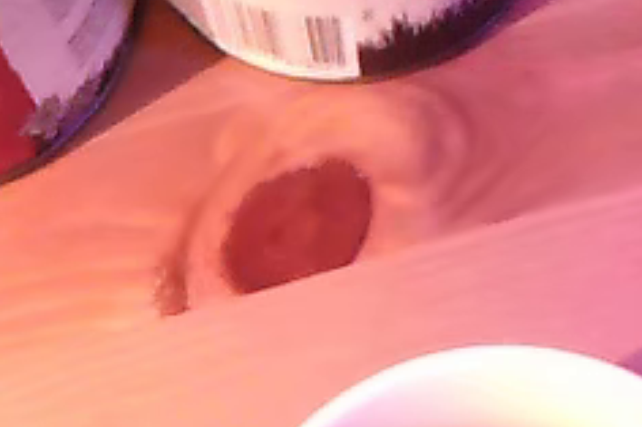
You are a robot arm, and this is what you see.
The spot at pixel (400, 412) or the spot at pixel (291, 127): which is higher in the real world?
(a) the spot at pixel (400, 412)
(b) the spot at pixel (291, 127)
(a)
